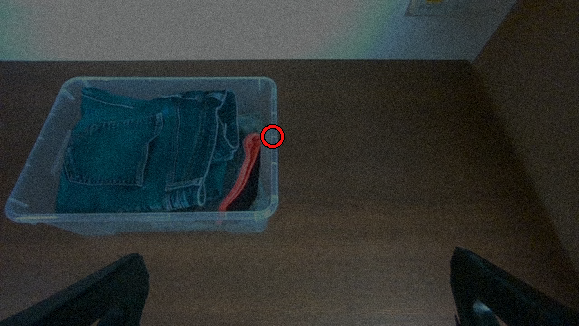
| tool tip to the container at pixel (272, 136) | 40 cm |
